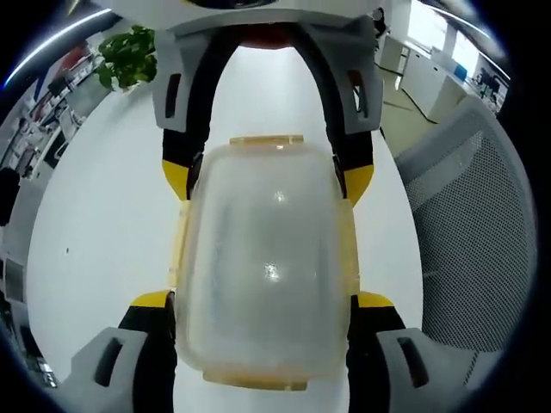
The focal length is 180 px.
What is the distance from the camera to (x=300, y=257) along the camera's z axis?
0.148 metres

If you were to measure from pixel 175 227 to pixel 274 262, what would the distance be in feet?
0.414

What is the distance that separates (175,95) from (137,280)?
209 millimetres

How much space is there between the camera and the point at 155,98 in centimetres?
7.1

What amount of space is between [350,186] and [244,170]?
106 millimetres

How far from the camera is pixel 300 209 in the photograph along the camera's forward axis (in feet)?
0.539

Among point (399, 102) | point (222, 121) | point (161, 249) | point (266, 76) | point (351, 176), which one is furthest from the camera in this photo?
point (399, 102)

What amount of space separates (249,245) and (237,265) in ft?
0.066

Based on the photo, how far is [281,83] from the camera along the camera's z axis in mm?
318

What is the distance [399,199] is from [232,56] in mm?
632

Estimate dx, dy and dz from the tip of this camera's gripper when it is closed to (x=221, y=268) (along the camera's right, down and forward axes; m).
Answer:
(-0.038, 0.001, 0.021)

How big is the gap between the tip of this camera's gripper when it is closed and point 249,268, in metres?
0.026

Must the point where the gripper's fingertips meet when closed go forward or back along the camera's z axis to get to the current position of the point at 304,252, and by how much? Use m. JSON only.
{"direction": "forward", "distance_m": 0.025}

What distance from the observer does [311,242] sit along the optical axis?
15.3 centimetres

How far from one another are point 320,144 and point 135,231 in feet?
0.915

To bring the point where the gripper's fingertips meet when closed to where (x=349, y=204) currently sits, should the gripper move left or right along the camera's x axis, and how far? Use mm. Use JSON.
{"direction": "right", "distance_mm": 60}

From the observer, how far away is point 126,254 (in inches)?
7.18

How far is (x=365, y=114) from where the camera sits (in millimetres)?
79

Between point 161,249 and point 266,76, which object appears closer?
point 161,249

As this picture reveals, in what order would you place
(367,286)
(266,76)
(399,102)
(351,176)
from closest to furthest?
(351,176) → (367,286) → (266,76) → (399,102)

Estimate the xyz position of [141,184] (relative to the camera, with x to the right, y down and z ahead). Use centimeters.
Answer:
(-19.6, -3.6, 22.9)

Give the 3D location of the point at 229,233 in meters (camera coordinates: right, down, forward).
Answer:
(-0.036, 0.023, 0.159)

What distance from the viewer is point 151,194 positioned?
0.219 m

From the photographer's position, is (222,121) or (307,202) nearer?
(307,202)

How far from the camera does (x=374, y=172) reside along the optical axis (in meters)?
0.210

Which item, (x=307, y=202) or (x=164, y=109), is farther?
(x=307, y=202)

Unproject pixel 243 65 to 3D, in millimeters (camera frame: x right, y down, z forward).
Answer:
(-73, -393, 388)
